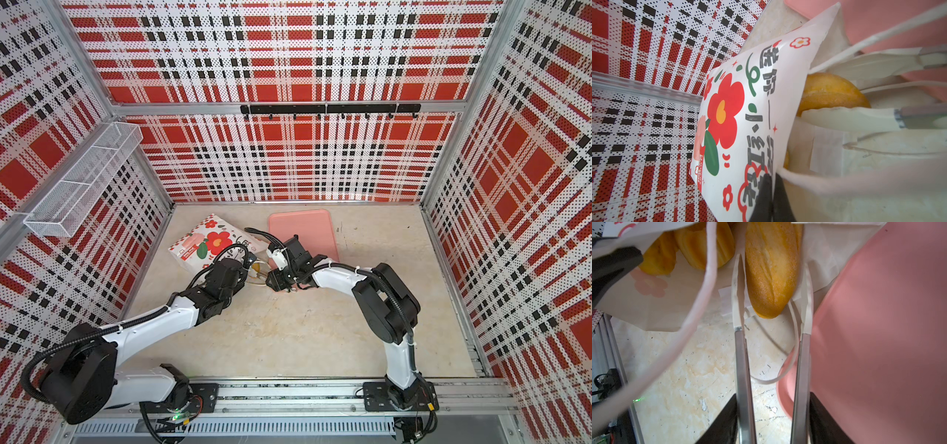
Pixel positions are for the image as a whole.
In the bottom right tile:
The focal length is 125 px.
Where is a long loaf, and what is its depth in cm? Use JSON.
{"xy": [770, 283], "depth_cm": 12.5}
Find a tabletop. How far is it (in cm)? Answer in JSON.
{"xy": [688, 366], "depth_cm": 22.1}
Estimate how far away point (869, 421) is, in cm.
11.6
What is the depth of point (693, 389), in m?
0.208
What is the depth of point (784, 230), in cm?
11.2
